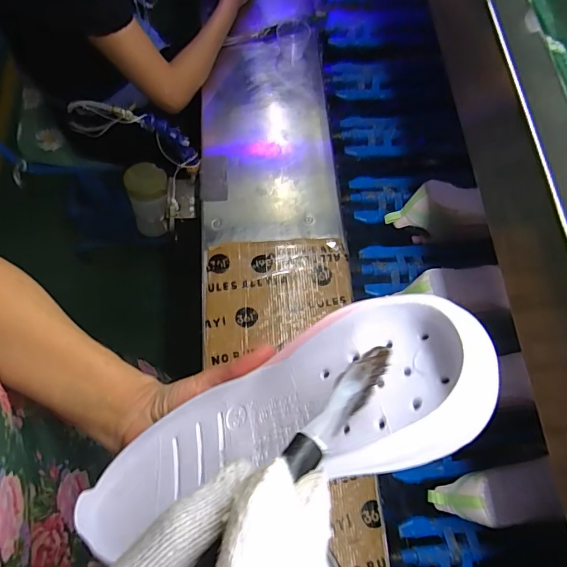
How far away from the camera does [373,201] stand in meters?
0.750

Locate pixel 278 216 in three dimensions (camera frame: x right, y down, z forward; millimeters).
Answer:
(-9, -111, 702)

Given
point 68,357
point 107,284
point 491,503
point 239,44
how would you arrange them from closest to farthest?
point 68,357
point 491,503
point 239,44
point 107,284

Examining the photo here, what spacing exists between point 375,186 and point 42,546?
2.235ft

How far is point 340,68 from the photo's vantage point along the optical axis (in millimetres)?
831

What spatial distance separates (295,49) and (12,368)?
2.400 feet

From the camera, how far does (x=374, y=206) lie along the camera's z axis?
29.55 inches

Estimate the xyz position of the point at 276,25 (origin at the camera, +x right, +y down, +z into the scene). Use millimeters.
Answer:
(-14, -478, 784)

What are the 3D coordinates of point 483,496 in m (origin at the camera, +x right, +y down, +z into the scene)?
(0.240, 0.257, 0.508)

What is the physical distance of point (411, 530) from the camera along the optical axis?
0.578 metres

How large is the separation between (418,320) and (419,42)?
2.657 ft

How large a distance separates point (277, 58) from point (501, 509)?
0.795m

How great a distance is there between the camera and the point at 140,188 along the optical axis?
71.2cm

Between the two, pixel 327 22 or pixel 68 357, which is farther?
pixel 327 22

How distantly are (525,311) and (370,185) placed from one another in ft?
1.066

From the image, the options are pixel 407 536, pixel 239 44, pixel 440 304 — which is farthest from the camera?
pixel 239 44

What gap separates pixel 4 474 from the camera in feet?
0.754

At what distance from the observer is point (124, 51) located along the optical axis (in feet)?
2.149

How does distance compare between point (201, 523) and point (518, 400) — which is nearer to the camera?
point (201, 523)

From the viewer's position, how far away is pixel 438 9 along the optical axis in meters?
0.794

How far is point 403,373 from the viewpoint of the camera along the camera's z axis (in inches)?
8.25

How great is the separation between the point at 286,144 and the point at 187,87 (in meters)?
0.199

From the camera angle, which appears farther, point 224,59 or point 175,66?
point 224,59
